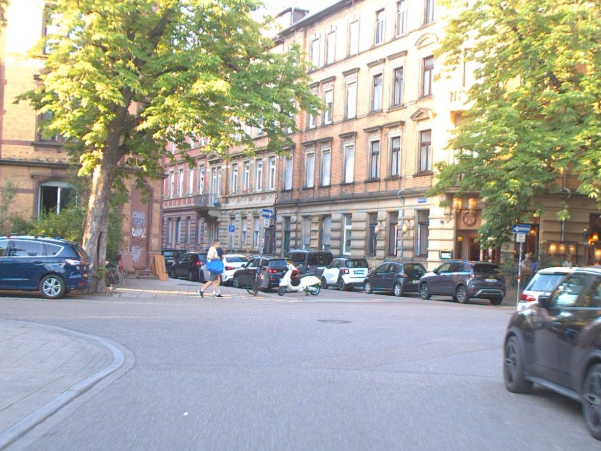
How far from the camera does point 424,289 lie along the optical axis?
33.5m

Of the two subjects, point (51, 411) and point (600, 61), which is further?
point (600, 61)

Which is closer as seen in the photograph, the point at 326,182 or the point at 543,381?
the point at 543,381

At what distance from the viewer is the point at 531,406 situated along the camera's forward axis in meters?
8.84

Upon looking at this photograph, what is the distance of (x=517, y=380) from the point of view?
9.82m

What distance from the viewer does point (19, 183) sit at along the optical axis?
3489 centimetres

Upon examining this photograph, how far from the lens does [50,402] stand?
7.99 m

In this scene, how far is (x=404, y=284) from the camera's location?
3544 centimetres

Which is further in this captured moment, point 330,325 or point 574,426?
point 330,325

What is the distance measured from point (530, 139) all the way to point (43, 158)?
19993mm

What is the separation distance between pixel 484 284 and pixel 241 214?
31772 millimetres

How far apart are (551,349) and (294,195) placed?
4388cm

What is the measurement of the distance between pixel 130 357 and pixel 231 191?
50.9m

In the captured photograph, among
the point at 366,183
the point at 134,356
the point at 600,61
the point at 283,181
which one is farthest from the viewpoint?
the point at 283,181

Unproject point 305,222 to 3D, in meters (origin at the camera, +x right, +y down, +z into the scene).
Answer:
(0.28, -0.17, 51.73)

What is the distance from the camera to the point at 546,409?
8.61m

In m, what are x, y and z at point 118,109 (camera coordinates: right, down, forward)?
(-5.60, -3.41, 25.52)

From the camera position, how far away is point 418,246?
133 feet

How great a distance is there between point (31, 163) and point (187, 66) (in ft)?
45.2

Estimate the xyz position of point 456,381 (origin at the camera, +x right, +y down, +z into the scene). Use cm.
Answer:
(196, 186, 1029)

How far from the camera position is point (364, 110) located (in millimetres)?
45601

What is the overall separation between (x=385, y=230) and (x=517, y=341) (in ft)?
109

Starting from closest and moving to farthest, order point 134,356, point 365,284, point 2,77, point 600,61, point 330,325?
point 134,356
point 330,325
point 600,61
point 2,77
point 365,284
